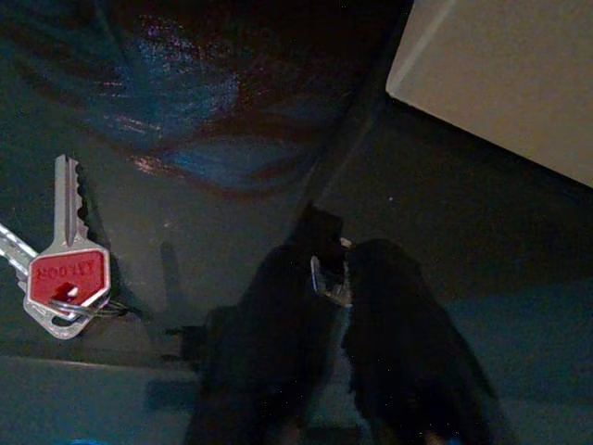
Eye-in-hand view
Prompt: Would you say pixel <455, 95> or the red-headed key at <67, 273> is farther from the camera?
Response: pixel <455, 95>

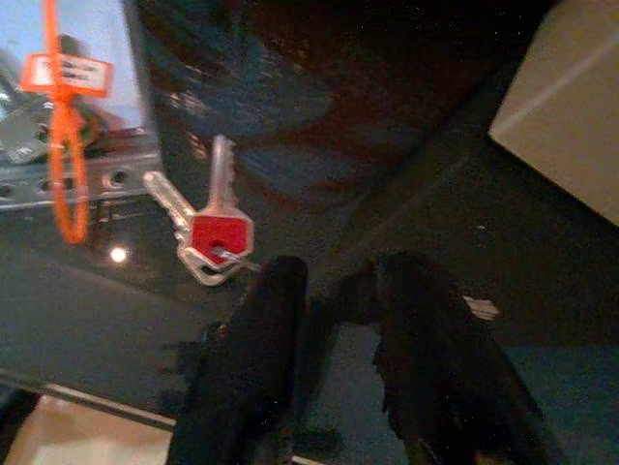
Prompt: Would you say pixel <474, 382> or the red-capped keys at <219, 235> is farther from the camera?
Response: the red-capped keys at <219, 235>

